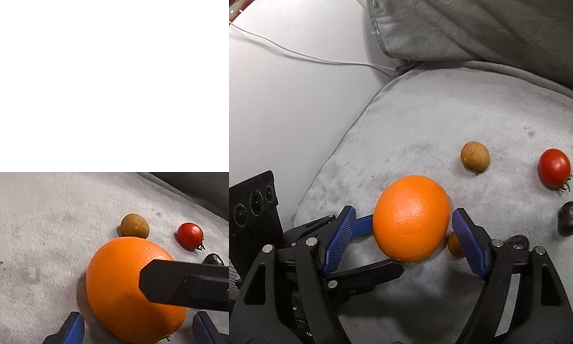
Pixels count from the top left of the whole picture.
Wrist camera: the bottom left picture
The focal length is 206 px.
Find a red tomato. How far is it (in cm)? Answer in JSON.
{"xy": [190, 236], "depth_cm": 23.9}
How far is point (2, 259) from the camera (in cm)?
12.1
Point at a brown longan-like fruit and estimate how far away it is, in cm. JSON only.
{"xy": [134, 226], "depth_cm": 19.4}
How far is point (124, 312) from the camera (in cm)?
11.0
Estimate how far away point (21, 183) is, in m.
0.170
